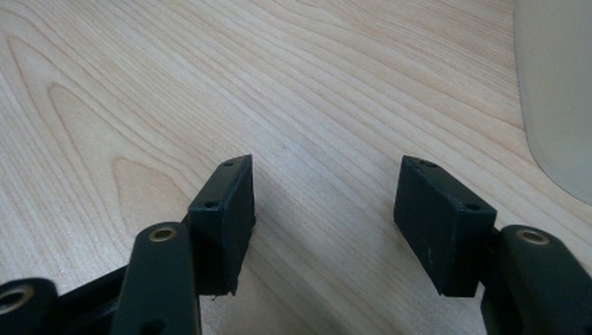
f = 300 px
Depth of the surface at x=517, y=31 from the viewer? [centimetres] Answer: roughly 15.8 cm
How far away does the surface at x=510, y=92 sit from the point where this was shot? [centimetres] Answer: roughly 13.8 cm
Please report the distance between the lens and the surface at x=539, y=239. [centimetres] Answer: roughly 6.4 cm
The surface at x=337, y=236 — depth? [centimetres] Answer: roughly 10.5 cm
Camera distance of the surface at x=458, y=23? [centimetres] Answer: roughly 16.3 cm
